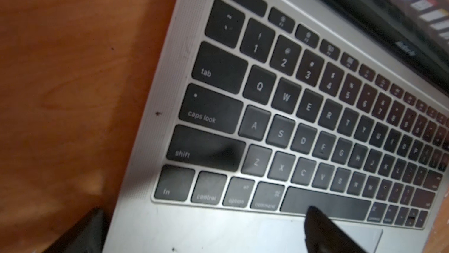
Operator: With the gripper at the image centre, which of its sides is less likely to bump the laptop at (316, 97), right or left? Format: JSON
Robot: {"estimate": "left"}
Operator: Which half of the photo could you skip when looking for the laptop at (316, 97), right or left? Format: JSON
Robot: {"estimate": "left"}
